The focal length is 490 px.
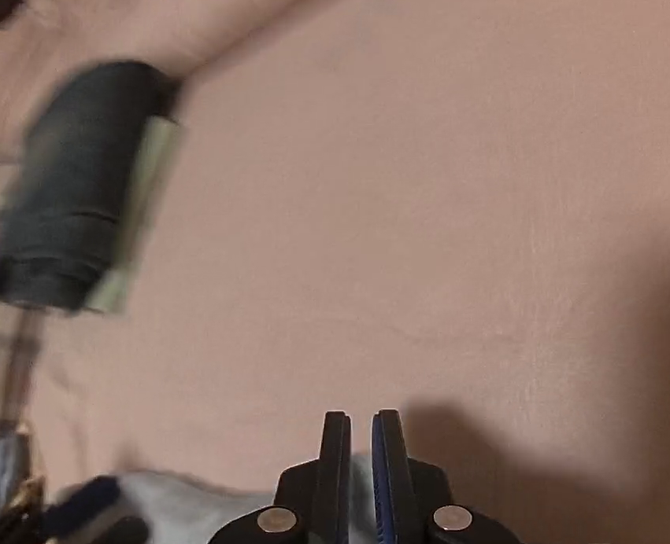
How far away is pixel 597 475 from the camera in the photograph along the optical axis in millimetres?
92

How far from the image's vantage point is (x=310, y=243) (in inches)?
8.00

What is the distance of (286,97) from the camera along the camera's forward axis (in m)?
0.265

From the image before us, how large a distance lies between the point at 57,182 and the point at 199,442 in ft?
0.827

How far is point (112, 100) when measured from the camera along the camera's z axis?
0.360 meters

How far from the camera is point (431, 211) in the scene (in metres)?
0.159

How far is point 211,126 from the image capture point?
13.32 inches

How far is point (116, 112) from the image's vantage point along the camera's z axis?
36.0 centimetres

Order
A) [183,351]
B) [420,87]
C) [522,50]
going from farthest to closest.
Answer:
[183,351], [420,87], [522,50]

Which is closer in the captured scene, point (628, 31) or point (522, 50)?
point (628, 31)

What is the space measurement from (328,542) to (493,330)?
0.253 feet

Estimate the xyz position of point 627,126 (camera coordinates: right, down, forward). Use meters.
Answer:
(0.081, -0.042, 0.114)

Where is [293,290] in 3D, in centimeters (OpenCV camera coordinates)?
(-1.7, 0.8, 20.1)

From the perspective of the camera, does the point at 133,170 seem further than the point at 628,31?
Yes

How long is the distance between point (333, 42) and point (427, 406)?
204mm

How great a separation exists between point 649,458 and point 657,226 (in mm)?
56

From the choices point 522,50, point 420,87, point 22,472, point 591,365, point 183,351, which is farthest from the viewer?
point 22,472

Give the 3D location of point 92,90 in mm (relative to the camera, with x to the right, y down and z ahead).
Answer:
(-207, -157, 356)

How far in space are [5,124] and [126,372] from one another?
23.42 inches

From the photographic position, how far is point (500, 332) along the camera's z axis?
126mm

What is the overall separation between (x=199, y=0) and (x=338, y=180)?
0.843 feet

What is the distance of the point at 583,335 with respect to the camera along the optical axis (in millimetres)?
108
